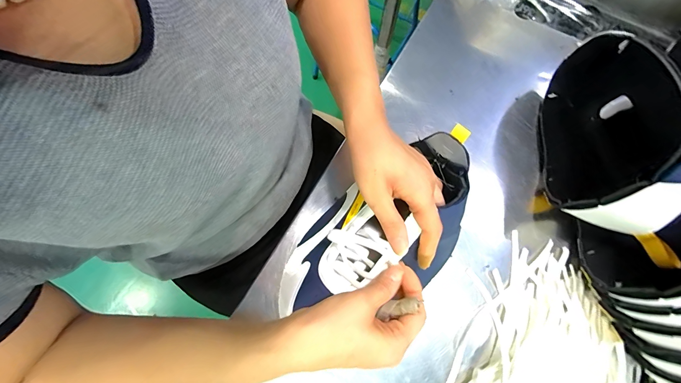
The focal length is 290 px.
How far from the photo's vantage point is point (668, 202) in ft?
0.899

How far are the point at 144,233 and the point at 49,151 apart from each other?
75 millimetres

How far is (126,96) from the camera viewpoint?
0.556ft

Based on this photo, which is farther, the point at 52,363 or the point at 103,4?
the point at 52,363

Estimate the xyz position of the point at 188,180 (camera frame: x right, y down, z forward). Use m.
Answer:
(-0.105, -0.007, 0.203)

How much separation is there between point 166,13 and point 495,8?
0.512 m

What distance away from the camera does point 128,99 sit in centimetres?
17.0

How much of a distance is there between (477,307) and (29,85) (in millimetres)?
409

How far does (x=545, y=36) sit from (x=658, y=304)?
0.414 meters

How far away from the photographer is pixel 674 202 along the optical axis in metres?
0.274

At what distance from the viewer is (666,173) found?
263mm

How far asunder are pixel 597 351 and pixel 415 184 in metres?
0.269

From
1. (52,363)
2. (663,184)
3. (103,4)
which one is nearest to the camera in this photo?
(103,4)

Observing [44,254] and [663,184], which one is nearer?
[44,254]

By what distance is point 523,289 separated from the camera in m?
0.342

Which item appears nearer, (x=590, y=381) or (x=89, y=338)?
(x=89, y=338)

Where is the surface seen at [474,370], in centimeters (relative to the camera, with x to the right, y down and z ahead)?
(13.8, 18.5, 30.3)

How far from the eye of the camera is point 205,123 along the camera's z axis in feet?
0.665

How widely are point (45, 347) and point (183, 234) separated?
0.420ft

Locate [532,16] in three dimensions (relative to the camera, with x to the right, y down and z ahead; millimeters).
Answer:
(316, -287, 484)

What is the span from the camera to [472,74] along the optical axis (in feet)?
1.483

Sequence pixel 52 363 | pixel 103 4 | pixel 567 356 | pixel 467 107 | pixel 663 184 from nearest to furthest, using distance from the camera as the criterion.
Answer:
pixel 103 4, pixel 52 363, pixel 663 184, pixel 567 356, pixel 467 107

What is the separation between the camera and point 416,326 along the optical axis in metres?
0.245
